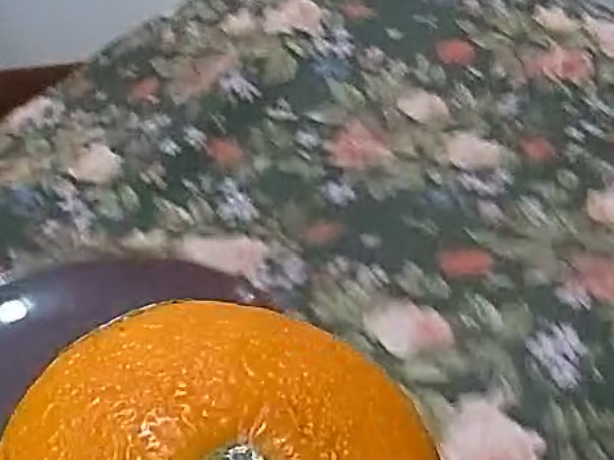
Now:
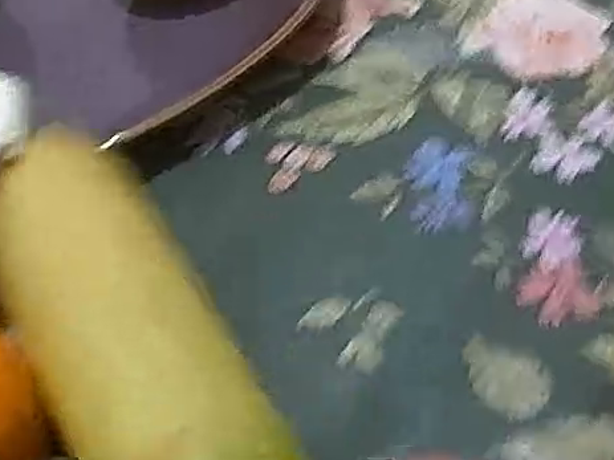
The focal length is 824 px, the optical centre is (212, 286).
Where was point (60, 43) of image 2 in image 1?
out of view
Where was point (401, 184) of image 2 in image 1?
out of view
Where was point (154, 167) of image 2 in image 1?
out of view
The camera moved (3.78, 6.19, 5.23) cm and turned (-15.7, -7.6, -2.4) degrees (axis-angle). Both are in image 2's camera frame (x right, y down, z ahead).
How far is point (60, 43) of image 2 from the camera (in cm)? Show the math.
Match in image 1: out of view, so can't triangulate
Depth by eye ≈ 25.9 cm
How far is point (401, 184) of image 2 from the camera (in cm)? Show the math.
Match in image 1: out of view, so can't triangulate
Depth by eye ≈ 18.1 cm
